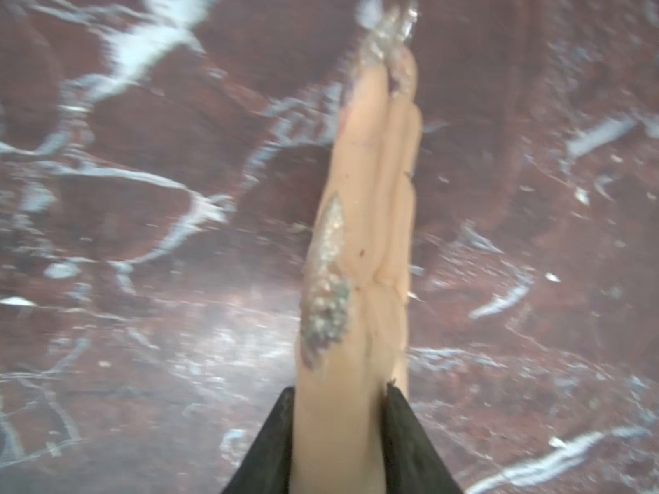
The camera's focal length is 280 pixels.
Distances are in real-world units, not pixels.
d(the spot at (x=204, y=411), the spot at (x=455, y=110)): 19 centimetres
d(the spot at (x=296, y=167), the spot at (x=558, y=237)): 14 centimetres
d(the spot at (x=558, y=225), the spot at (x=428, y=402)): 11 centimetres
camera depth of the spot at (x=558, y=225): 14 centimetres
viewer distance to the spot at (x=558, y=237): 14 centimetres
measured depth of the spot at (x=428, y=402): 16 centimetres
